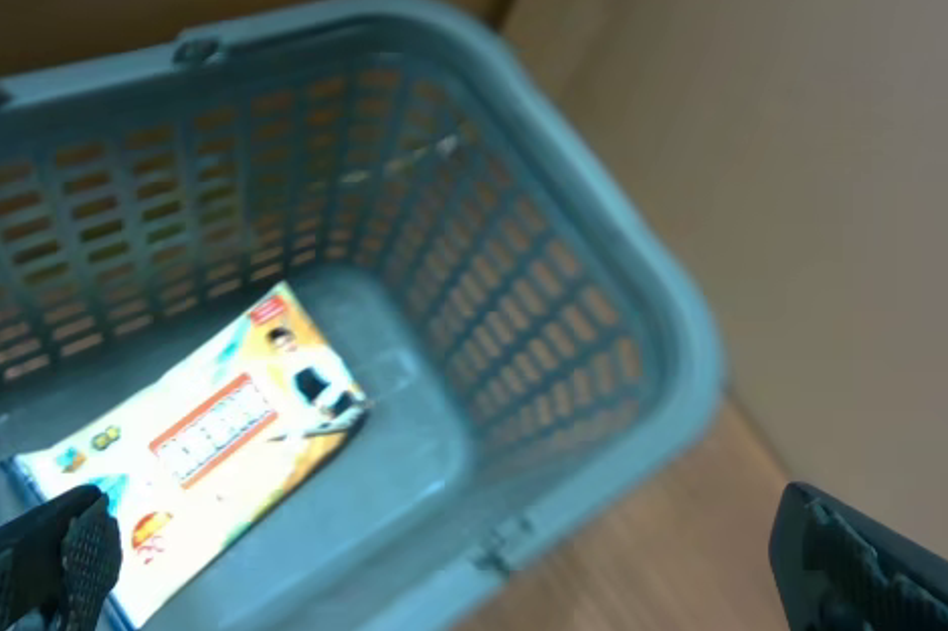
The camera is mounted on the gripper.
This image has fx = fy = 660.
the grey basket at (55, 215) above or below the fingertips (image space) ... above
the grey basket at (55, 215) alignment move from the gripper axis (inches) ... 8.2 to the left; 1.8 down
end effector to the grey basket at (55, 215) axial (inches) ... 10.2
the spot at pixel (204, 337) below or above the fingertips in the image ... above
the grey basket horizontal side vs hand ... left
